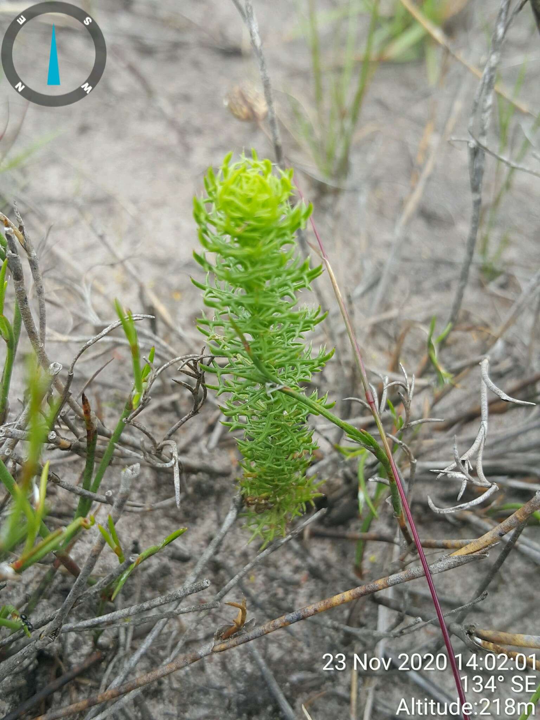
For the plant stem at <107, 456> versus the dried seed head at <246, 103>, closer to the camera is the plant stem.
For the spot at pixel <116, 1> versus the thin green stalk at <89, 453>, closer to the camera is the thin green stalk at <89, 453>.
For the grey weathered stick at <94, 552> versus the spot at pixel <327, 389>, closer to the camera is the grey weathered stick at <94, 552>.
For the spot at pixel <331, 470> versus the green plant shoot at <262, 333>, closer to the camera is the green plant shoot at <262, 333>.
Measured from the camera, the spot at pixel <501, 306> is 36.2 centimeters away.
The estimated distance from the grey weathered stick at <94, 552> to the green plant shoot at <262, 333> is 7.2 centimeters.
